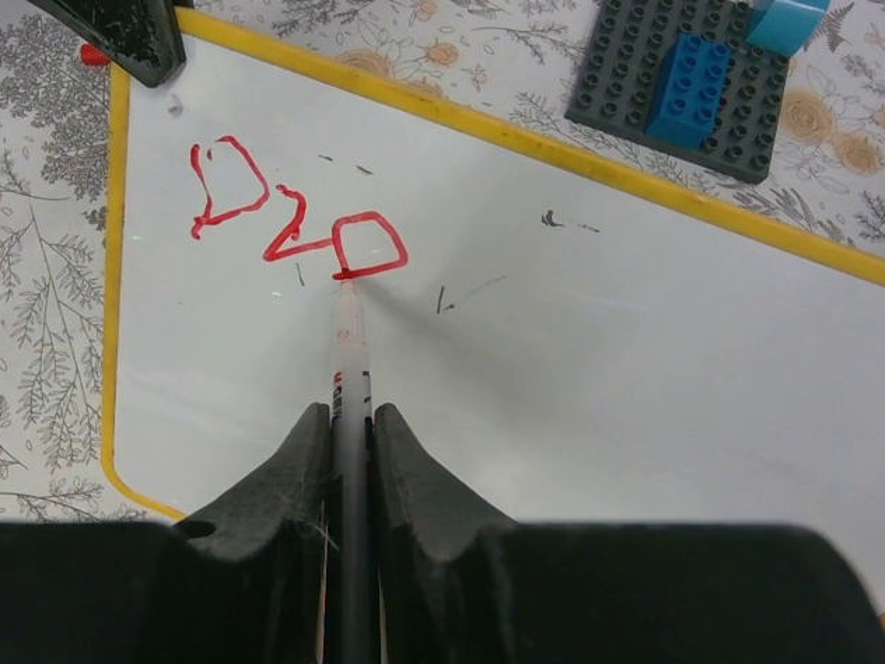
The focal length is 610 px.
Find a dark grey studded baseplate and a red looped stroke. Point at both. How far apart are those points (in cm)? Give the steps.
Dark grey studded baseplate: pixel (608, 80), depth ≈ 38.2 cm
Red looped stroke: pixel (368, 216), depth ≈ 17.6 cm
Gap across the image ≈ 20.4 cm
Depth gap = 38.2 - 17.6 = 20.6 cm
Distance = √(gap across the image² + depth gap²) = √(20.4² + 20.6²) = 29.0 cm
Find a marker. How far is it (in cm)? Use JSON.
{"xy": [352, 377], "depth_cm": 15.2}
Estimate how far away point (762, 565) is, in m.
0.032
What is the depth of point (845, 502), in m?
0.188
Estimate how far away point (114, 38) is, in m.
0.156
